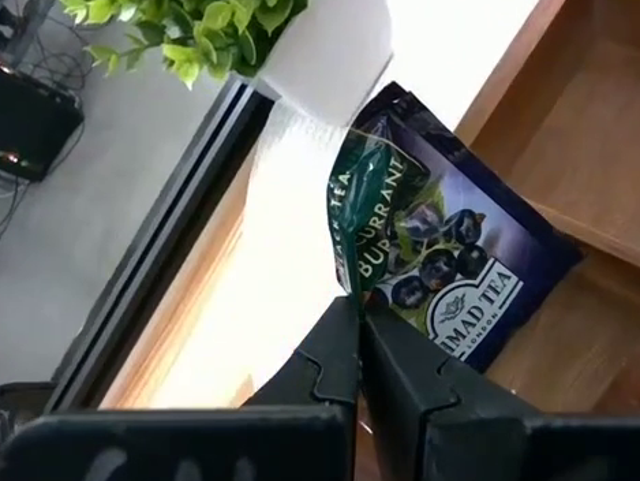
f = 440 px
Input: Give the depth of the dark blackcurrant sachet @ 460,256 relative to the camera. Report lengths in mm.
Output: About 108 millimeters.
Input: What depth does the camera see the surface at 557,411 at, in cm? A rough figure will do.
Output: That's 14 centimeters.
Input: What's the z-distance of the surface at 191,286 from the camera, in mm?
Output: Approximately 257 millimeters.
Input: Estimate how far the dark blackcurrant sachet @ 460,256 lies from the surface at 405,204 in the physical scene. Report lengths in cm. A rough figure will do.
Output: Approximately 2 centimeters.
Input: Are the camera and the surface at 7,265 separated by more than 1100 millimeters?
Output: Yes
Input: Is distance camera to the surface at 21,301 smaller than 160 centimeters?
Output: No
